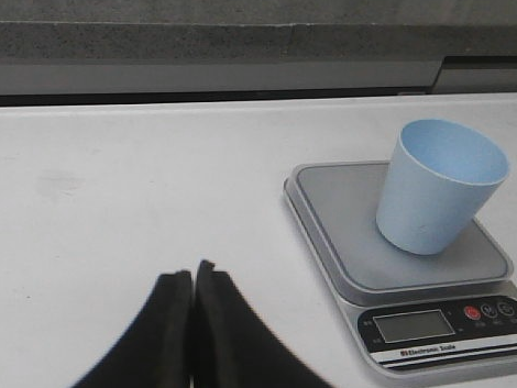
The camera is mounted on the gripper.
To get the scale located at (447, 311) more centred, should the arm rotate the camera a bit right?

yes

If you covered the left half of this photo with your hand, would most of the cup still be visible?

yes

